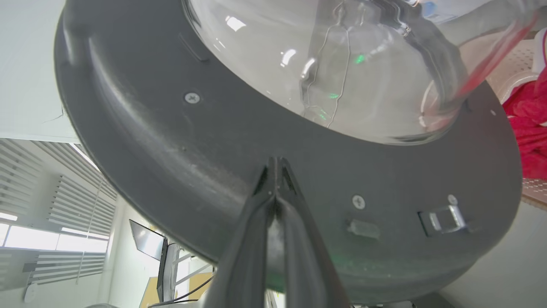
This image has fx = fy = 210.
The distance from the camera to the spot at (109, 101) is 125 millimetres.
The estimated depth of the spot at (104, 84) from the camera is 127 millimetres.
Taking depth into account, the spot at (104, 84) and the spot at (109, 101) are 12 millimetres apart.
